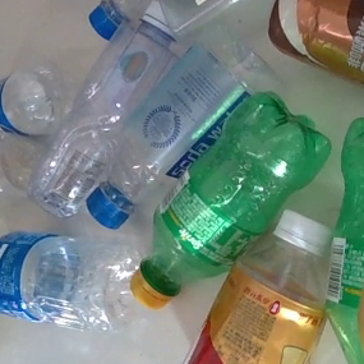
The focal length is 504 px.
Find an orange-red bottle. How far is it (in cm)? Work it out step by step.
Position in the image: (257, 336)
Edges: (212, 307), (311, 352)
Apparent span = sqrt((311 - 212)^2 + (352 - 307)^2) = 109 px
True span ≈ 5.5 cm
Depth = focal length * true span / apparent span = 504 * 5.5 / 109 = 25.4 cm
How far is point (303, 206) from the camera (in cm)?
31.7
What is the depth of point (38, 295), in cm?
35.1
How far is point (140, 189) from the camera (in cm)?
33.7
